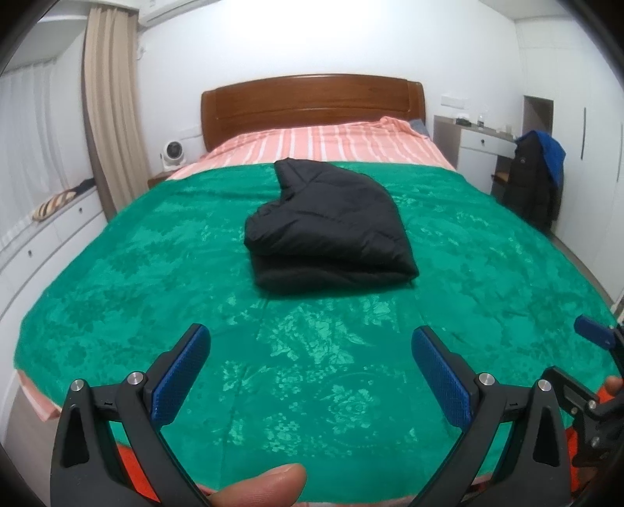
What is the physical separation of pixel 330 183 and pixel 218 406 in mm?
408

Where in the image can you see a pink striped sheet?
(324, 142)

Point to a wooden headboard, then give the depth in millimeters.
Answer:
[312,105], 1614 millimeters

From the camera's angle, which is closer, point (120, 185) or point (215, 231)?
point (215, 231)

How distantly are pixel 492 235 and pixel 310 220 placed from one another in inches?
19.74

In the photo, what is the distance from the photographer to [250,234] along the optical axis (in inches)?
14.09

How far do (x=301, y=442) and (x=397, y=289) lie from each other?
0.905 ft

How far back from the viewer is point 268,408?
0.753 feet

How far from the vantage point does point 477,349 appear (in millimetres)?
262

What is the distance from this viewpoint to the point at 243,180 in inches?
36.38

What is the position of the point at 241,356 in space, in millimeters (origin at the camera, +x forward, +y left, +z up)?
(289, 90, -129)

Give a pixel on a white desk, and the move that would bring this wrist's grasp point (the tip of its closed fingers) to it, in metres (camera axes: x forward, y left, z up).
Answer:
[480, 152], offset (1.294, -1.359, 0.879)

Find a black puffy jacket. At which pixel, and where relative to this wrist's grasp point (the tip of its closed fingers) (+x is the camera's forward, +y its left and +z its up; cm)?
(328, 230), offset (21.8, -2.6, 7.5)

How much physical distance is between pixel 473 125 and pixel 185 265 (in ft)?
7.575

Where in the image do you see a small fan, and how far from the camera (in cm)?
(171, 154), 177.9 cm

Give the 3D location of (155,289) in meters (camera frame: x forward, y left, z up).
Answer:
(0.391, 0.300, -0.061)

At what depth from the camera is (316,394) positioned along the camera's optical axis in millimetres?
244

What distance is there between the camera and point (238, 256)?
47.8cm

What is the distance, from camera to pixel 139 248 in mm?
521

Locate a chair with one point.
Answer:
(536, 183)

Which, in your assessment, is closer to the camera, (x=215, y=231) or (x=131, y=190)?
(x=215, y=231)

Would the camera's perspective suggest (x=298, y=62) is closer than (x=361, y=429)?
No

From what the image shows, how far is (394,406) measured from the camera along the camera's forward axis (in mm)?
222
